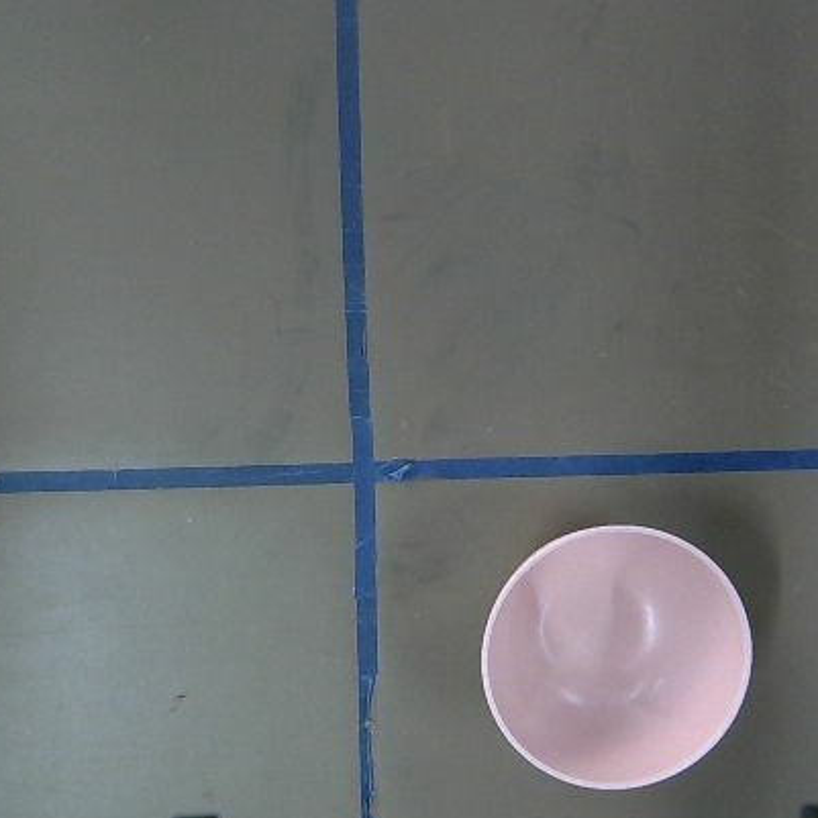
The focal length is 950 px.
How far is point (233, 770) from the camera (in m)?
0.471
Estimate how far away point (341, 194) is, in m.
0.434
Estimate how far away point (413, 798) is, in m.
0.477
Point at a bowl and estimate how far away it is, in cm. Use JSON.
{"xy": [615, 653], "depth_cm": 46.8}
